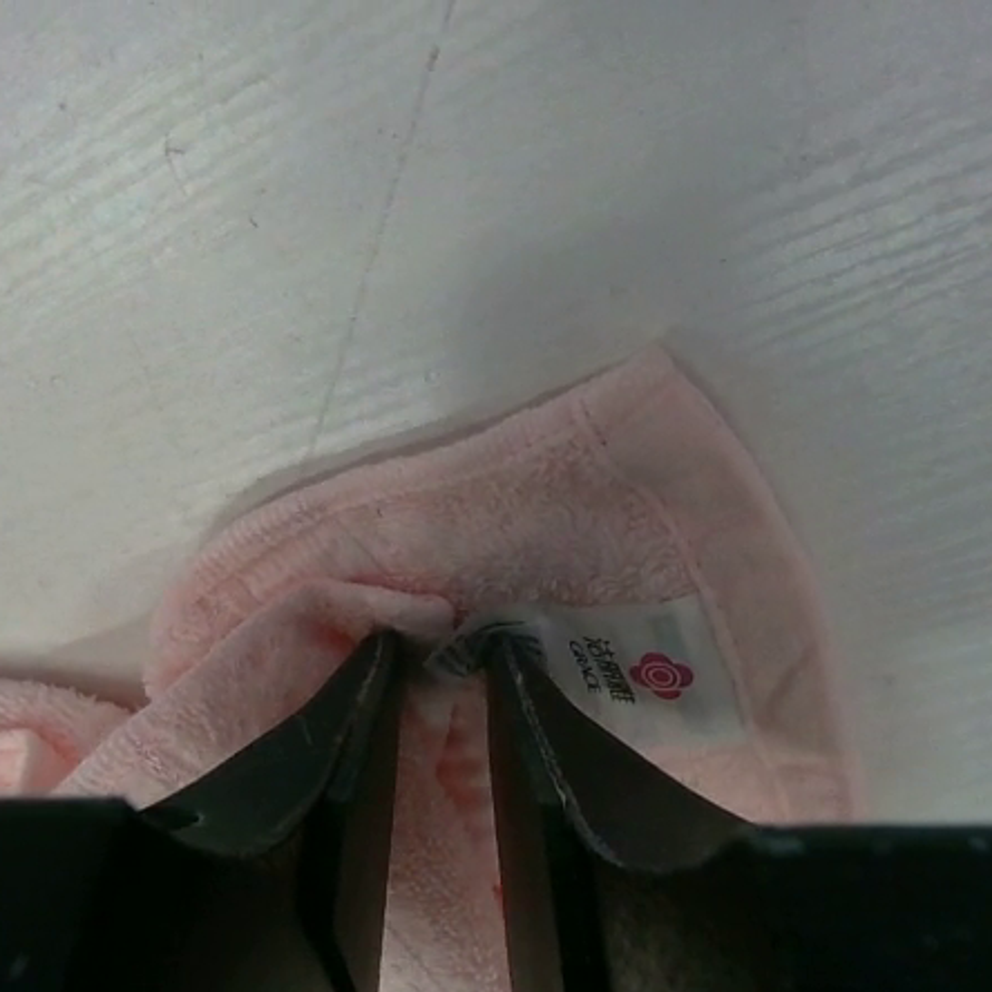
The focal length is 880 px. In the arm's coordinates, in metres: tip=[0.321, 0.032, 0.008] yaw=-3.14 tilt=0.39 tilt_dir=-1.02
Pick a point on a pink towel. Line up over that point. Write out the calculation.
Pink towel: pixel (613, 492)
Going straight down, the gripper lands at: (441, 653)
Offset right in the picture ≈ 0.025 m
Offset up in the picture ≈ 0.034 m
Picture right, in the arm's axes = (cos(yaw), sin(yaw)) = (cos(-3.14), sin(-3.14)) = (-1.000, -0.002)
Picture up, in the arm's axes = (-sin(yaw), cos(yaw)) = (0.002, -1.000)
Move = offset right * picture right + offset up * picture up = 0.025 * (-1.000, -0.002) + 0.034 * (0.002, -1.000) = (-0.025, -0.034) m
Goal = tip + move = (0.321, 0.032) + (-0.025, -0.034) = (0.296, -0.002) m
Distance to move = sqrt((-0.025)^2 + (-0.034)^2) = 0.042 m
Lined up already (within 0.02 m)? 0.042 >= 0.02, so no
